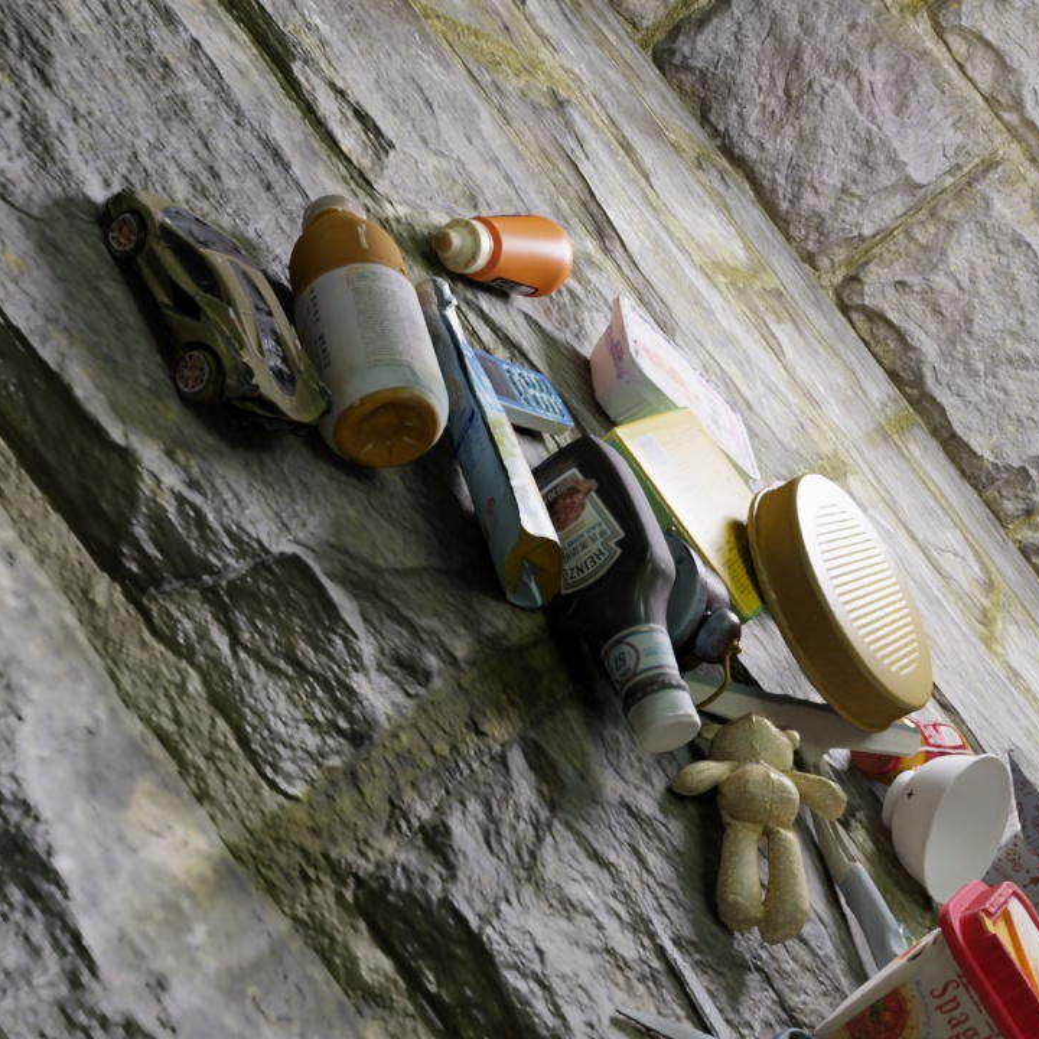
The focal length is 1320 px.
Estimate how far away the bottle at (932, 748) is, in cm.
110.4
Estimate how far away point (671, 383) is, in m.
1.12
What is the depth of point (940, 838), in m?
0.98
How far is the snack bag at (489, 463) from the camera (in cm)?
76.4
